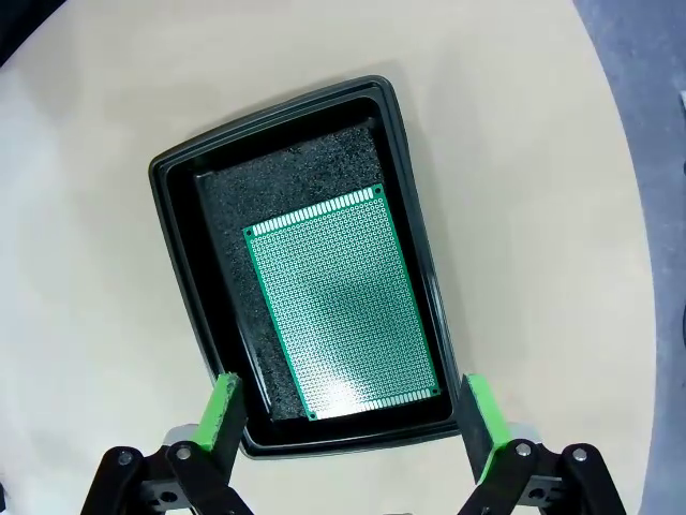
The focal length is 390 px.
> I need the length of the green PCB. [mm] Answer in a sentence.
That's around 122 mm.
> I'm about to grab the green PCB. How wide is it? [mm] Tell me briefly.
Somewhere near 80 mm.
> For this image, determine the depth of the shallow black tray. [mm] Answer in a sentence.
I'd say 204 mm.
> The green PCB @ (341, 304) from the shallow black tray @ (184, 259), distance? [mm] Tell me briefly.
Looks like 92 mm.
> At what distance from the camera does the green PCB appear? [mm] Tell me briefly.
Somewhere near 209 mm.
